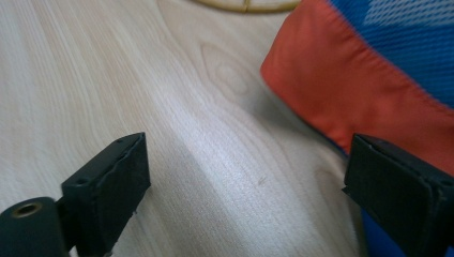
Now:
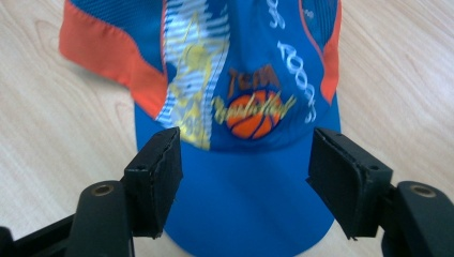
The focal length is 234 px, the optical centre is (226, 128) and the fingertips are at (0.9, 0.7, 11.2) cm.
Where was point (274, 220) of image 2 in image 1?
out of view
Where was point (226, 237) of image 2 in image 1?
out of view
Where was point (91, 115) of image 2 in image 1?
[278, 182]
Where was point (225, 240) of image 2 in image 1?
out of view
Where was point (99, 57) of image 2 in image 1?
[323, 93]
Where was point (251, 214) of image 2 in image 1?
out of view
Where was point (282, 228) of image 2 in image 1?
out of view
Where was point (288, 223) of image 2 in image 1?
out of view
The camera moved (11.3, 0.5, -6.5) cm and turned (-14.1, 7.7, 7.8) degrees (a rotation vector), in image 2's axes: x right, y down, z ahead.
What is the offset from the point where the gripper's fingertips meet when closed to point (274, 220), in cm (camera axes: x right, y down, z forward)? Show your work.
Match in image 1: out of view, so can't triangulate
Estimated depth: about 16.6 cm
Right of the camera = (x - centre x) * depth / focal length = (274 - 226) * 16.6 / 234 = 3.4 cm
Down from the camera = (y - centre y) * depth / focal length = (220 - 128) * 16.6 / 234 = 6.5 cm
Offset = (right, down, depth) - fingertips = (3.4, 6.5, 16.6) - (0.9, 0.7, 11.2) = (2.5, 5.8, 5.4) cm
Is that point where the fingertips would close? no
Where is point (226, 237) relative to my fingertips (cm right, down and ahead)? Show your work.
Match in image 1: out of view, so can't triangulate
Estimated depth: about 16.0 cm
Right of the camera = (x - centre x) * depth / focal length = (226 - 226) * 16.0 / 234 = 0.0 cm
Down from the camera = (y - centre y) * depth / focal length = (237 - 128) * 16.0 / 234 = 7.5 cm
Offset = (right, down, depth) - fingertips = (0.0, 7.5, 16.0) - (0.9, 0.7, 11.2) = (-0.9, 6.8, 4.8) cm
Is that point where the fingertips would close? no
